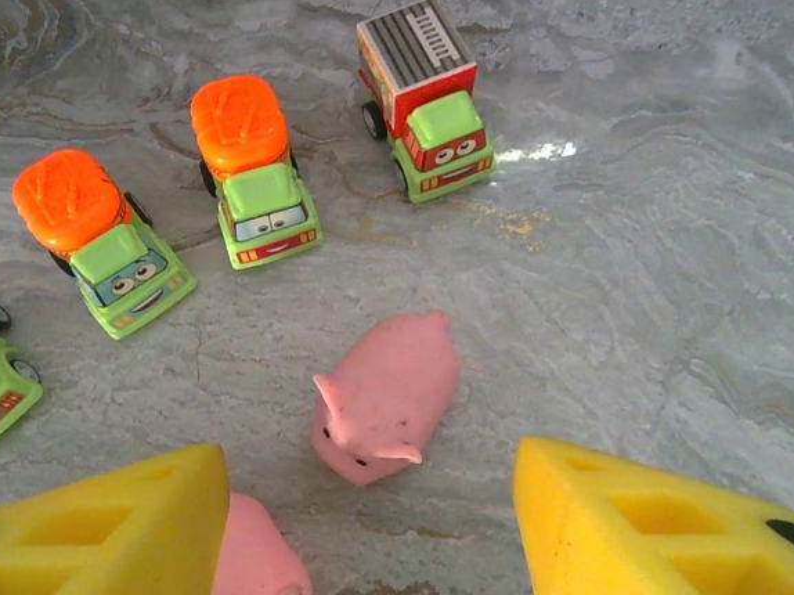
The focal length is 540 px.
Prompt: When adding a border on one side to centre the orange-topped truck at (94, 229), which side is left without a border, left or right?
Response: Right.

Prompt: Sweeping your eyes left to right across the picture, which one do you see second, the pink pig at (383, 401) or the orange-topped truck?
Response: The pink pig.

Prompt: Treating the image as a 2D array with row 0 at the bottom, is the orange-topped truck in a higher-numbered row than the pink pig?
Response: Yes.

